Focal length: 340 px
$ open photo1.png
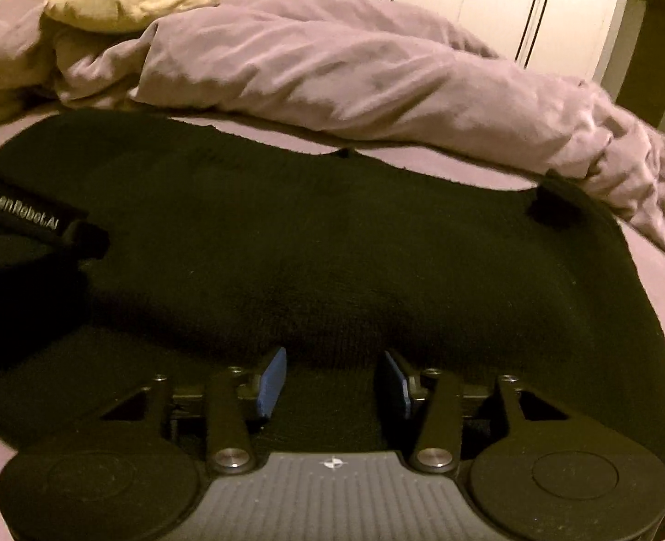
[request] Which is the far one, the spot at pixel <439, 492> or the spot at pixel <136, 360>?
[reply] the spot at pixel <136, 360>
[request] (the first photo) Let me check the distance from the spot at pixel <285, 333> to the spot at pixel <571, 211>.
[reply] 23cm
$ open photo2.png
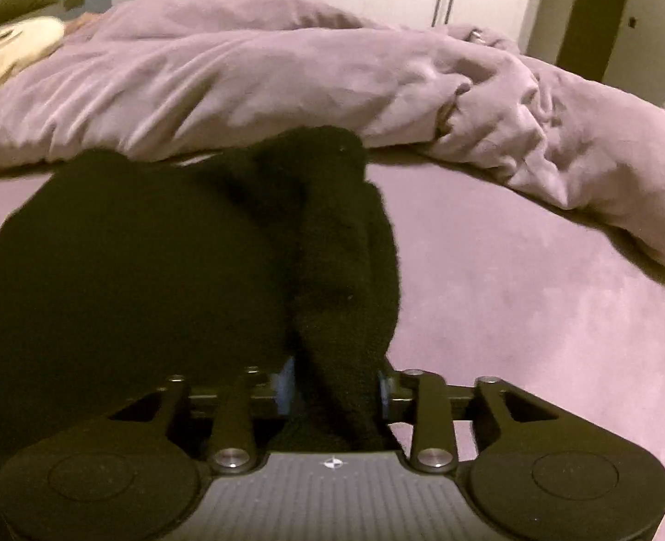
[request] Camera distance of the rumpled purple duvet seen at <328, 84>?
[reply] 31cm
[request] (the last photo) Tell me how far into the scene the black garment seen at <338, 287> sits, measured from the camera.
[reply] 13cm
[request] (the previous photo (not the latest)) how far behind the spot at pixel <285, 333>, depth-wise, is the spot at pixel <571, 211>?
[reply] 8cm
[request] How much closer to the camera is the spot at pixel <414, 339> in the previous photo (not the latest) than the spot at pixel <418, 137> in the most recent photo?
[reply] 21cm
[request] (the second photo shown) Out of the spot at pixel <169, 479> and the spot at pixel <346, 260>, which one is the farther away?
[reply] the spot at pixel <346, 260>
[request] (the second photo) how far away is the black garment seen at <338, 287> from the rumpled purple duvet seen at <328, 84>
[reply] 26cm
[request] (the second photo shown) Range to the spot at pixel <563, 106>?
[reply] 32cm
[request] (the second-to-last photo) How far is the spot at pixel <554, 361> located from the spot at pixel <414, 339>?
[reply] 8cm
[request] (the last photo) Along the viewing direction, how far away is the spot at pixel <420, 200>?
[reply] 32cm
